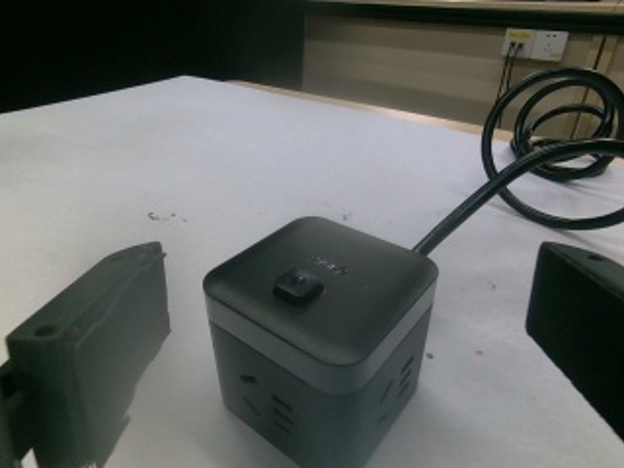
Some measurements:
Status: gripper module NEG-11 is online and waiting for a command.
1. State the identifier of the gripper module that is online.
NEG-11
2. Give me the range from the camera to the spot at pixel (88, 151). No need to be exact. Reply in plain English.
Around 39 cm.
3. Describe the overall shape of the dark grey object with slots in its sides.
It is a cube with rounded edges.
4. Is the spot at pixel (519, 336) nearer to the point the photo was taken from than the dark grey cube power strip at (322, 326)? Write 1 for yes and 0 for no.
0
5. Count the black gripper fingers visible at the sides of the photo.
There are two gripper fingers.
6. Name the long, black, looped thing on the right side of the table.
A coiled power cable
